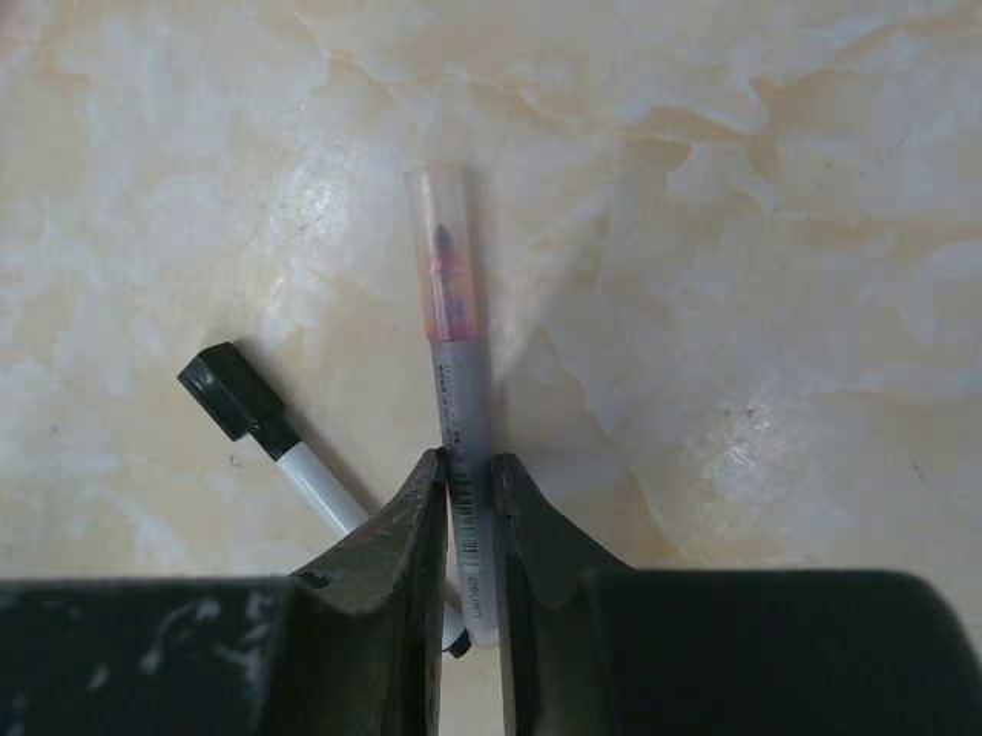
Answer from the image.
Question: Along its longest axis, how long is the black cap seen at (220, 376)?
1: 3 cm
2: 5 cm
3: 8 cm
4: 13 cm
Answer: 1

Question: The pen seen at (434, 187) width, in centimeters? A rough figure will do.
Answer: 1 cm

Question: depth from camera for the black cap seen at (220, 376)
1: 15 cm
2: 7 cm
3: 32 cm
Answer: 1

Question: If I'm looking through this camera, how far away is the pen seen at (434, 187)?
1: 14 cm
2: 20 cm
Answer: 1

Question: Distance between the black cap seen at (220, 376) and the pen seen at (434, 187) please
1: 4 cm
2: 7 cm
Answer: 2

